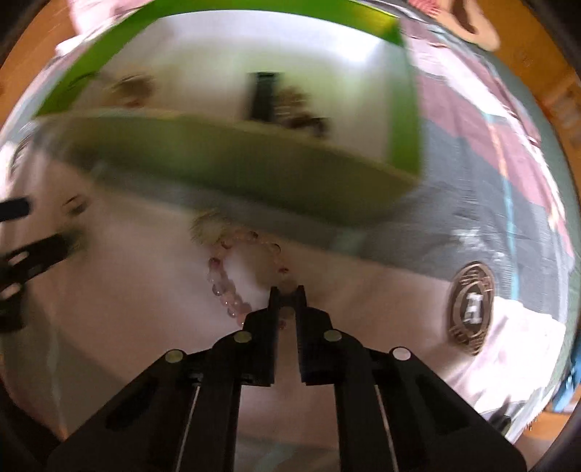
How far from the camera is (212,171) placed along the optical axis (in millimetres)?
114

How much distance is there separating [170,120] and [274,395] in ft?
0.506

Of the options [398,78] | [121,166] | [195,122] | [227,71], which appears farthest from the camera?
[227,71]

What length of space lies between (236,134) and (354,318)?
119mm

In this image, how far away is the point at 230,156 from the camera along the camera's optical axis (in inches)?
3.64

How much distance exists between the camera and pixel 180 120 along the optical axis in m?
0.071

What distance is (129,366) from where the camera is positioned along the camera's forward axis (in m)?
0.105

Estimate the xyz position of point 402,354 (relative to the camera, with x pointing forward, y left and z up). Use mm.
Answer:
(61, -39, -40)

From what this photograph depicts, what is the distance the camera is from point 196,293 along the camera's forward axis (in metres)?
0.124

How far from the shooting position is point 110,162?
0.135 m

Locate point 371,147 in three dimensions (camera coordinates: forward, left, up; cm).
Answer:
(15.2, -6.4, 6.8)

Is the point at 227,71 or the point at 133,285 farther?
the point at 227,71

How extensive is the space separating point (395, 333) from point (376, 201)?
3.63 inches

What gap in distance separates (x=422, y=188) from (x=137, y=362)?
0.246m

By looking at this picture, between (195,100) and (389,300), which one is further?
(195,100)

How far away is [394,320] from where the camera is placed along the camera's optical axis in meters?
0.129

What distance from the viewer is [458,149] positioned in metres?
0.169

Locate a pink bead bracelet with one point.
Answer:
(221,283)
